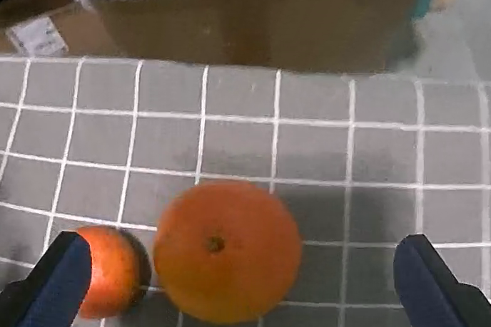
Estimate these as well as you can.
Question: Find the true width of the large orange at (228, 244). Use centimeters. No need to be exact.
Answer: around 6 cm

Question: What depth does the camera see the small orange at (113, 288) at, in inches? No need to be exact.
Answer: around 7 in

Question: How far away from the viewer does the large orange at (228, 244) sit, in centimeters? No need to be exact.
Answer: around 17 cm

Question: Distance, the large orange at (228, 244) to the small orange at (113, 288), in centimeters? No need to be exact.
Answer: around 6 cm

